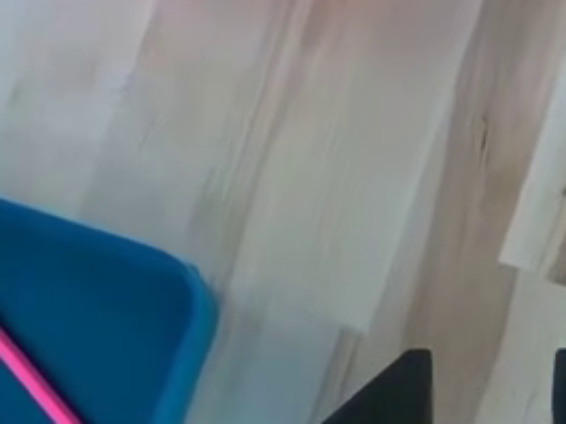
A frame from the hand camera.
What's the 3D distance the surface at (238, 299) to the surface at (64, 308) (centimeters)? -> 7.3
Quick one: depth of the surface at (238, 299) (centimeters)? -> 30.7
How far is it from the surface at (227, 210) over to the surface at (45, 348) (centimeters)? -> 9.5
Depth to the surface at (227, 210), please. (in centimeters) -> 31.3
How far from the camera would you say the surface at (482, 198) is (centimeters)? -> 29.6
